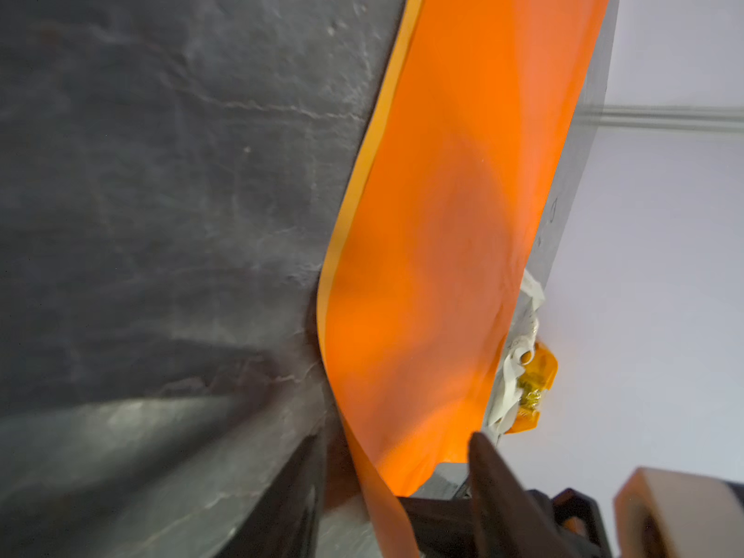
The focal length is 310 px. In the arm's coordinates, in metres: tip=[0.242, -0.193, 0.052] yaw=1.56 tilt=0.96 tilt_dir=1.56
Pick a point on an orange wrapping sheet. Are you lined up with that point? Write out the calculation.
Orange wrapping sheet: pixel (459, 156)
Spot straight below the gripper: (296, 395)
Offset right in the image ≈ 0.101 m
Offset up in the image ≈ 0.067 m
Image right, in the arm's axes = (cos(yaw), sin(yaw)) = (cos(1.56), sin(1.56)) = (0.011, 1.000)
Image up, in the arm's axes = (-sin(yaw), cos(yaw)) = (-1.000, 0.011)
Move = offset right * image right + offset up * image up = 0.101 * (0.011, 1.000) + 0.067 * (-1.000, 0.011) = (-0.066, 0.102) m
New position = tip + move = (0.242, -0.193) + (-0.066, 0.102) = (0.176, -0.091) m
Distance to move = sqrt((-0.066)^2 + 0.102^2) = 0.121 m
Lined up (within 0.02 m)? 0.121 >= 0.02, so no
